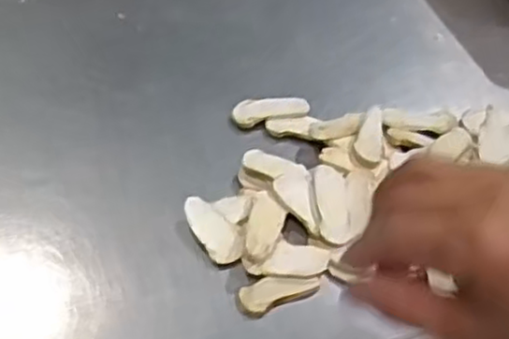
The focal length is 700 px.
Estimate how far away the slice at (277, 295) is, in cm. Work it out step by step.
Endpoints: (241, 312), (321, 278)
Physical size ≈ 4.8 cm
Size in the image = sqrt((321 - 241)^2 + (312 - 278)^2) = 87 px
Distance = focal length * physical size / size in the image = 700 * 4.8 / 87 = 38.6 cm
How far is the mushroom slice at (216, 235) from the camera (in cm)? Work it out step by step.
Endpoints: (188, 197), (238, 261)
Physical size ≈ 4.7 cm
Size in the image = sqrt((238 - 188)^2 + (261 - 197)^2) = 81 px
Distance = focal length * physical size / size in the image = 700 * 4.7 / 81 = 40.6 cm
